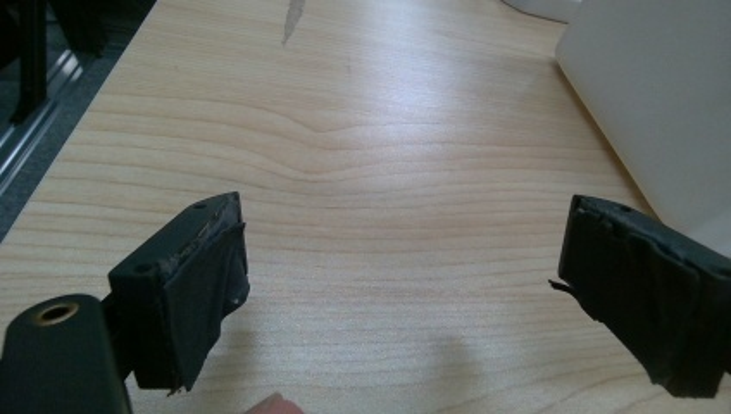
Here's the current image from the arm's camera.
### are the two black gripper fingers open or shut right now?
They're open, with nothing held between them.

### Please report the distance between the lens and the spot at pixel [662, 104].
20.0 cm

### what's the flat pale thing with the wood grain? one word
Table

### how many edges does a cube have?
12 edges

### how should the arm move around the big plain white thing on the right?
Move slowly and keep the right finger clear so it doesn't bump it.

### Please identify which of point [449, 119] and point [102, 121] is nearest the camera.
point [102, 121]

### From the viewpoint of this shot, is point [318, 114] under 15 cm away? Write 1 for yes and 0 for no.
0

